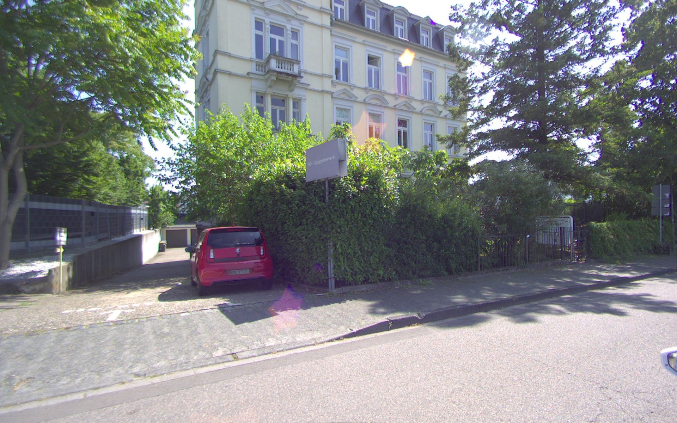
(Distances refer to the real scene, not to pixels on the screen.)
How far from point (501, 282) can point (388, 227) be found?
9.54ft

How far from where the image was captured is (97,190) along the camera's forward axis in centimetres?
2798

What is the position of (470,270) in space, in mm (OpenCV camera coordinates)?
(3442, 1439, 9221)

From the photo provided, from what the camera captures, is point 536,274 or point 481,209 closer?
point 536,274

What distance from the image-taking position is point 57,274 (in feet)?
30.4

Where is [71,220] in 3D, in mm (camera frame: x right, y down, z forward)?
(-9913, 229, 12745)

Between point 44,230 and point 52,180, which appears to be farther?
point 52,180

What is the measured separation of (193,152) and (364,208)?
8.76 metres

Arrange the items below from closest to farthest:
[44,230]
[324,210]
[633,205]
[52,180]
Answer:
[324,210] < [44,230] < [52,180] < [633,205]

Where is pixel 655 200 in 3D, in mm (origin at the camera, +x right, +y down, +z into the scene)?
(14041, -607, 15510)

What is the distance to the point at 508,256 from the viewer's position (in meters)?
10.8

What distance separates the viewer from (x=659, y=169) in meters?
15.6

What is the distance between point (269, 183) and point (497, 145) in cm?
1206

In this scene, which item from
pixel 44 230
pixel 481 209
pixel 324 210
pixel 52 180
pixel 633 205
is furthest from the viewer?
pixel 633 205

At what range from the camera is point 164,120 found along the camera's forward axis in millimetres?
10848

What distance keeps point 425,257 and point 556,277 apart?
3.48 m

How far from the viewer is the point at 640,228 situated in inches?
594

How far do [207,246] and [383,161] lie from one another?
434 centimetres

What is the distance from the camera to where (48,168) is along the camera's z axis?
656 inches

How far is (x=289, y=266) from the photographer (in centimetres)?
883

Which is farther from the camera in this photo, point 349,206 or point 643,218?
point 643,218

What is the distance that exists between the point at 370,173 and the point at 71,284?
956cm

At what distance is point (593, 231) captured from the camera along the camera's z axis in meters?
12.8
